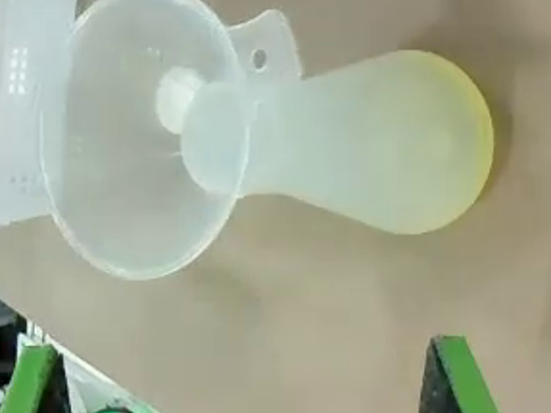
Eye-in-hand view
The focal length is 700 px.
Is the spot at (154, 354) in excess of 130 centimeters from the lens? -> No
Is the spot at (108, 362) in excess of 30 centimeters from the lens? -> Yes
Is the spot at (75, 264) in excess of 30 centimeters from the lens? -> Yes
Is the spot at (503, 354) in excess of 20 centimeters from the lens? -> Yes
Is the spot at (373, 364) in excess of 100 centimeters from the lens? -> No
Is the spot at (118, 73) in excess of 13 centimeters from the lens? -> Yes
